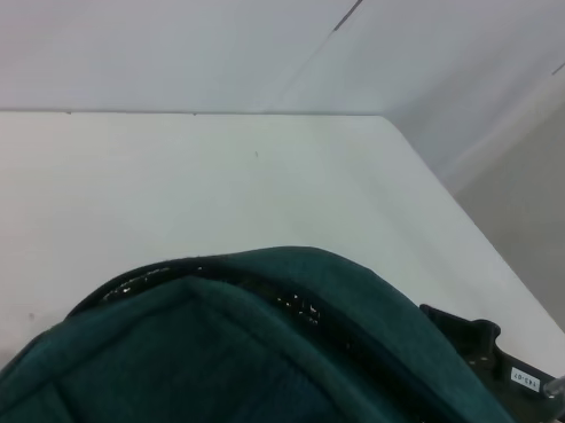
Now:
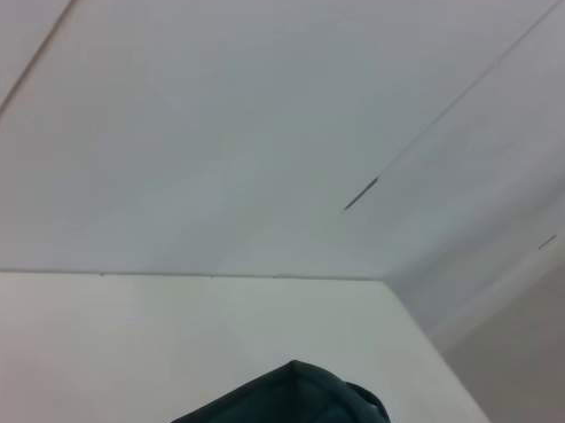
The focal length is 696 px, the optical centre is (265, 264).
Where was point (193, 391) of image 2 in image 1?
[177, 232]
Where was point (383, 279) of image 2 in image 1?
[384, 114]
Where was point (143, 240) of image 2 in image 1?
[108, 71]
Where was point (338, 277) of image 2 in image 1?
[335, 114]
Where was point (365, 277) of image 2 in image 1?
[364, 113]
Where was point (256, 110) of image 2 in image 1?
out of view
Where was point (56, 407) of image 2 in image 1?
[28, 249]
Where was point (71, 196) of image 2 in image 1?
[14, 17]
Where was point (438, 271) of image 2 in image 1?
[443, 103]
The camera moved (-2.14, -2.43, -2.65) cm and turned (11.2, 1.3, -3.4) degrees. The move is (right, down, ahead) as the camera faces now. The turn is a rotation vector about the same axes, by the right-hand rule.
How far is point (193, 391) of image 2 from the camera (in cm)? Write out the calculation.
Match in image 1: (177, 232)
Lens distortion: small
Without the rotation = (177, 232) rotated by (-11.2, -1.3, 3.4) degrees = (158, 363)
Disparity in x = 158 − 193 = -35 px
Pixels from centre = 158 − 265 = -107 px
Depth = (focal length × move right − pixels from centre × move ahead) / disparity = (696 × (-2.14) − (-107) × (-2.65)) / (-35) = (-1489.44 − 283.55) / (-35) = -1772.99 / (-35) = 50.7 cm
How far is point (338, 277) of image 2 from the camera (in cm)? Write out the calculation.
Match in image 1: (335, 114)
Lens distortion: small
Without the rotation = (335, 114) rotated by (-11.2, -1.3, 3.4) degrees = (322, 256)
Disparity in y = 256 − 277 = -21 px
Pixels from centre = 256 − 264 = -8 px
Depth = (focal length × move down − pixels from centre × move ahead) / disparity = (696 × (-2.43) − (-8) × (-2.65)) / (-21) = (-1691.28 − 21.2) / (-21) = -1712.48 / (-21) = 81.5 cm
